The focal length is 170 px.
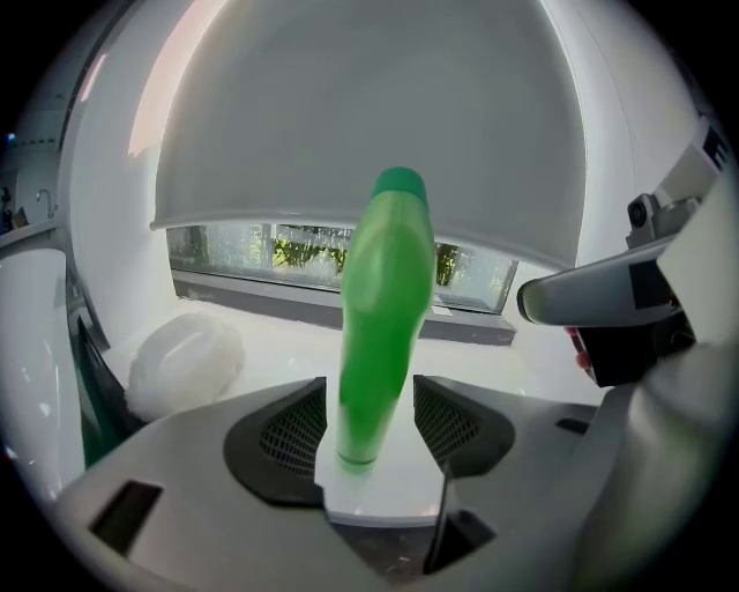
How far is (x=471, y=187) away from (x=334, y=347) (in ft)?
1.01

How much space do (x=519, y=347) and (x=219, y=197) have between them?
0.62m

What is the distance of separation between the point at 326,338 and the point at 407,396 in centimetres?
17.3

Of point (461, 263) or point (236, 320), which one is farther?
point (461, 263)

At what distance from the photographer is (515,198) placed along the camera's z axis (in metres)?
0.16

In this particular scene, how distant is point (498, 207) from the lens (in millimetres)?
166

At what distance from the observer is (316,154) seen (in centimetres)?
16.4

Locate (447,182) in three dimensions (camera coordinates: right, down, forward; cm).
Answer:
(8.4, -12.5, 16.4)

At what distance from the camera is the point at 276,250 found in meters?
0.44

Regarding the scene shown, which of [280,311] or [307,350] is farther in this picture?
[280,311]

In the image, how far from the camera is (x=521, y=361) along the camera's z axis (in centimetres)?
29.5

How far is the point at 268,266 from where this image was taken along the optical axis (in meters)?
0.45

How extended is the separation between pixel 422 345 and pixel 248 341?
0.32 metres

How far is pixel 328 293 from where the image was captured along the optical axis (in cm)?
38.3

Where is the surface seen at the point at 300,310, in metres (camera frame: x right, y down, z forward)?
(-0.142, 0.031, 0.336)

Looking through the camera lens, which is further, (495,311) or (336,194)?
(495,311)

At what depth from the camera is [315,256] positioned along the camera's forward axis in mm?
437
